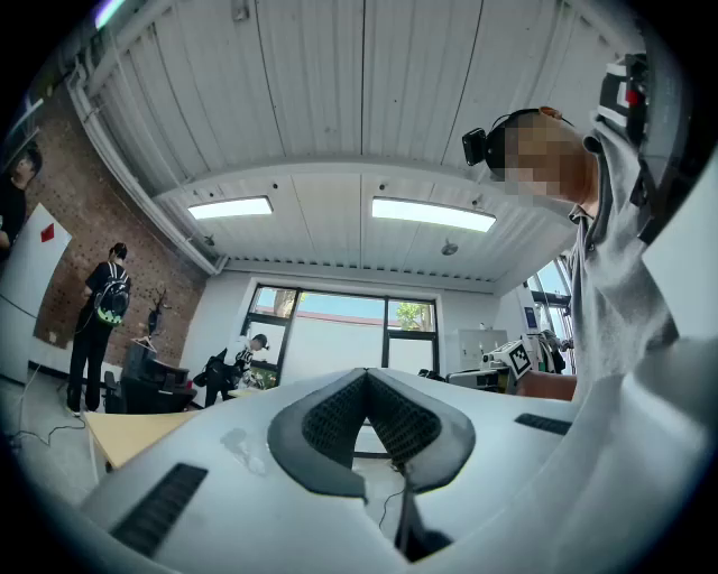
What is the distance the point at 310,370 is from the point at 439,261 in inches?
106.57

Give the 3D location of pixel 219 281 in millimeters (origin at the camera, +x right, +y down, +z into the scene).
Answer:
(-2968, -76, 2902)

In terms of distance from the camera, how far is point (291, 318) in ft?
9.358

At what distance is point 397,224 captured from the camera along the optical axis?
1.975m

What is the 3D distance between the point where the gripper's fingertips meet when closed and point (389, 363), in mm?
2815

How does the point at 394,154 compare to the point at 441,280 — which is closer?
the point at 394,154

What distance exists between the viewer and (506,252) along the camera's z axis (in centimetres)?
209.9

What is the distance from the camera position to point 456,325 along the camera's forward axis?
2601 millimetres

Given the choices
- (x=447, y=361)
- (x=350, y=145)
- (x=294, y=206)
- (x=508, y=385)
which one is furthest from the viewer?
(x=447, y=361)

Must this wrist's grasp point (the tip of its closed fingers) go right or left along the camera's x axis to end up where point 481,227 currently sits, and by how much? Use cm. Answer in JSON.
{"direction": "right", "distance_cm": 114.0}

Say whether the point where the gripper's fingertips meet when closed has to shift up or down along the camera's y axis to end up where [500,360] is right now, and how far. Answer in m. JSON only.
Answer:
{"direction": "down", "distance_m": 0.103}

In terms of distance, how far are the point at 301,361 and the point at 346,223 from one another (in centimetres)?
226.0

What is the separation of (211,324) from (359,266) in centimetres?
298.5

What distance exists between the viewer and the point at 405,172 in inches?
47.73

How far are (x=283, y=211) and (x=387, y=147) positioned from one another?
1417 millimetres

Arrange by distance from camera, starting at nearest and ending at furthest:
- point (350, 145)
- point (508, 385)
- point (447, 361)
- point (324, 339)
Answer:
point (508, 385), point (350, 145), point (447, 361), point (324, 339)

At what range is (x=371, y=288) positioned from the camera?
2.897 metres

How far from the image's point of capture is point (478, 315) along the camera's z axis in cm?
268.9

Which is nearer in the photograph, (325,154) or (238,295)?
(325,154)

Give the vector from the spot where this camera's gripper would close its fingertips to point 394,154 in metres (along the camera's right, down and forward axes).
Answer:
(0.270, -1.209, 1.145)

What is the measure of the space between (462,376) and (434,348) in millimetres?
2763

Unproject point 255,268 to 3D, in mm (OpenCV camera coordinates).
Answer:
(-2051, -328, 2917)

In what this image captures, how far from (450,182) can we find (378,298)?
89.08 inches

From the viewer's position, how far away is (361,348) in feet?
8.915

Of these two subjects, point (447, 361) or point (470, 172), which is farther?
point (447, 361)

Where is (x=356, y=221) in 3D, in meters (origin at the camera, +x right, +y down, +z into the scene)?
(-0.078, -0.787, 1.994)

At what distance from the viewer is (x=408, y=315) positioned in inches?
118.06
